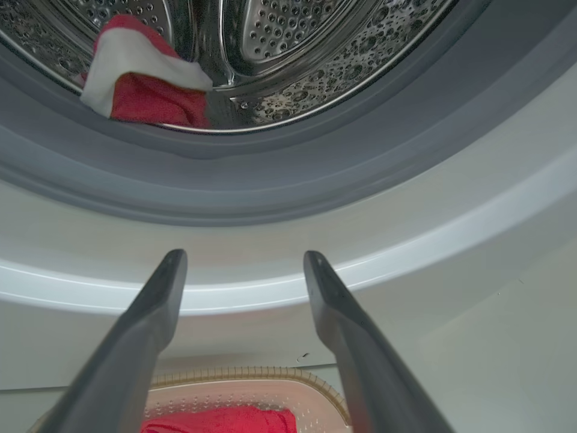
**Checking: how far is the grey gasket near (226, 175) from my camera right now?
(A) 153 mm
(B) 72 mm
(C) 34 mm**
A

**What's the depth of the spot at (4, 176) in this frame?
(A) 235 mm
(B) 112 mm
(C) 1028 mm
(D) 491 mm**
B

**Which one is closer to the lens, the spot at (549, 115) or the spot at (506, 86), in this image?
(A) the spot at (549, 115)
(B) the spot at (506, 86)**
B

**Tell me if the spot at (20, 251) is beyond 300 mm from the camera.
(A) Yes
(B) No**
B

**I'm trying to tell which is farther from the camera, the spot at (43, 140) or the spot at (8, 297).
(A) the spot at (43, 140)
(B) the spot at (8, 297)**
B

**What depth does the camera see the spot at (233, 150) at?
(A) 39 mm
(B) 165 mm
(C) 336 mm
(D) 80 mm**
B

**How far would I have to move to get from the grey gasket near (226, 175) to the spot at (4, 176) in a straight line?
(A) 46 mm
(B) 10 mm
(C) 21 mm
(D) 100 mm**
D

